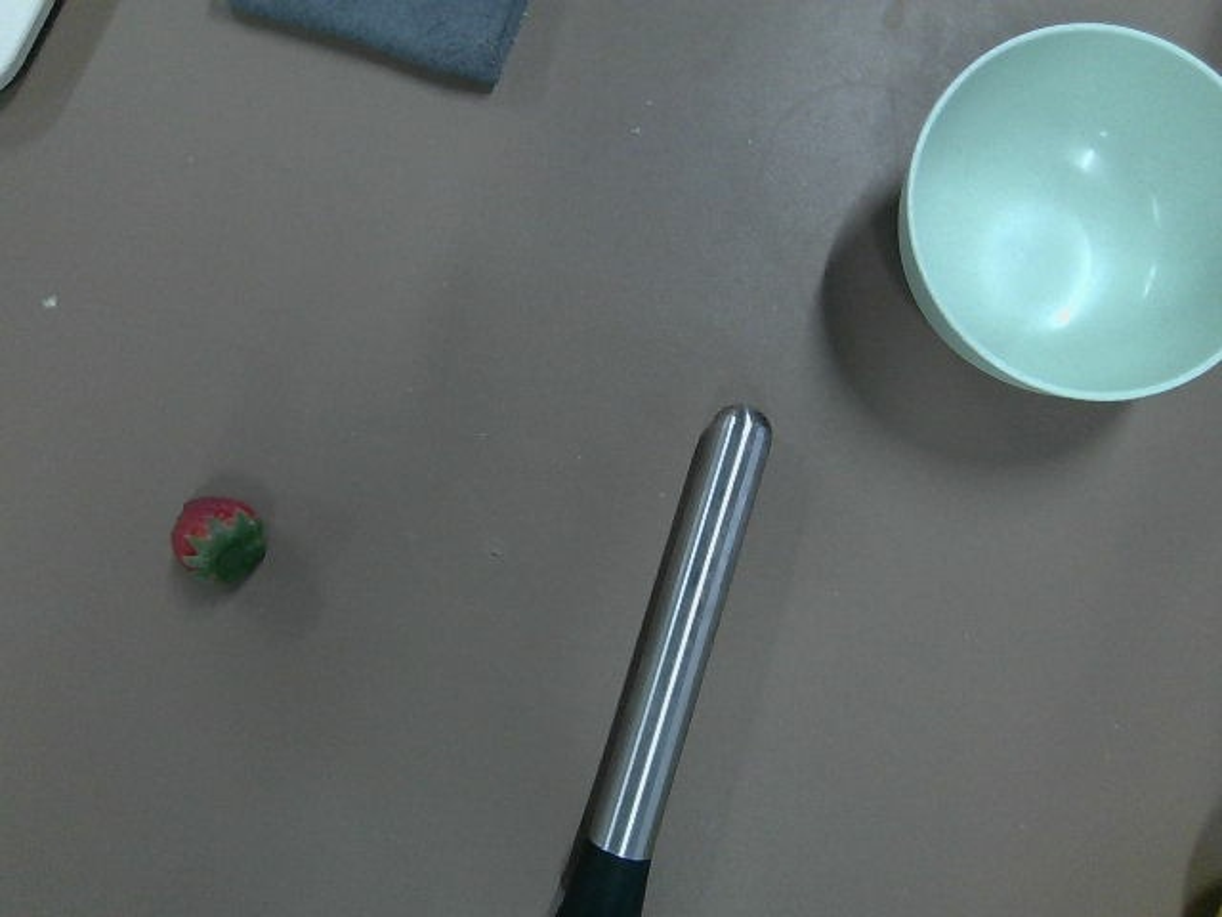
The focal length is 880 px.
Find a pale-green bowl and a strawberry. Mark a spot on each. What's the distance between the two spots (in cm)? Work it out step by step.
Pale-green bowl: pixel (1062, 199), depth ≈ 35.0 cm
Strawberry: pixel (218, 543), depth ≈ 32.1 cm
Gap across the image ≈ 34.8 cm
Depth gap = 35.0 − 32.1 = 2.9 cm
Distance = √(gap across the image² + depth gap²) = √(34.8² + 2.9²) = 34.9 cm
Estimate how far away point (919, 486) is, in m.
0.353
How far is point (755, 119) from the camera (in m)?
0.363
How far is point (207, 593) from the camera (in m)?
0.346
